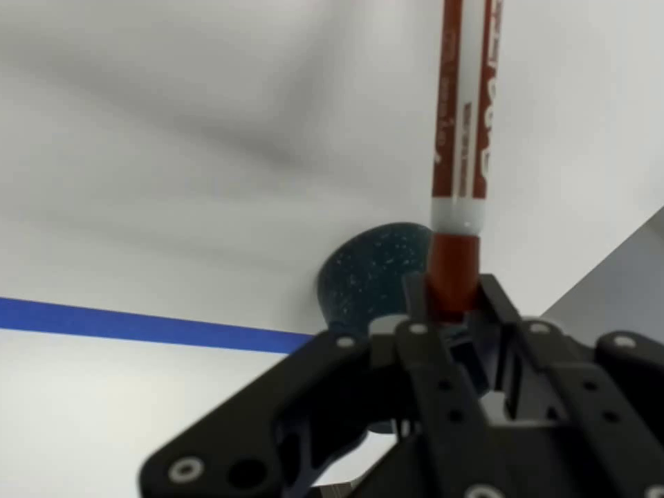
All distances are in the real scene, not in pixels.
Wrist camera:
> How far from the spot at pixel 167,343 is the spot at pixel 70,176?
0.136m
> How far from the spot at pixel 488,444 is the spot at pixel 194,89?
0.184m
> How far from the spot at pixel 517,118 is the spot at pixel 425,324?
0.197m
> What's the camera-distance offset of the spot at pixel 167,343 beyond the spot at pixel 194,89?
0.111m
> Depth difference? the spot at pixel 583,228 vs. the spot at pixel 70,176.
0.167m
> Estimate how far from the lens the spot at pixel 517,118 is.
0.282m
> Check the photo: how much farther is the spot at pixel 425,324 than the spot at pixel 488,444?
0.050m
